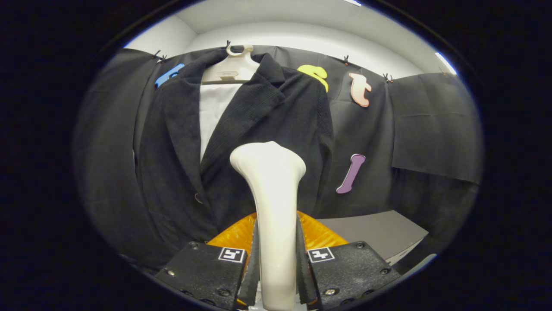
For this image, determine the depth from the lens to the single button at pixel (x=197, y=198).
0.206 meters
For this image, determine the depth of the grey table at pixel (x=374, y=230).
0.398 meters
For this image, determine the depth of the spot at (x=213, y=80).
0.222 meters
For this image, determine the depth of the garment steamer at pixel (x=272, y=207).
0.115 meters
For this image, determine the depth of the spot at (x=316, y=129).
0.239 meters
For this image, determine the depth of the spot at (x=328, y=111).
0.253 meters
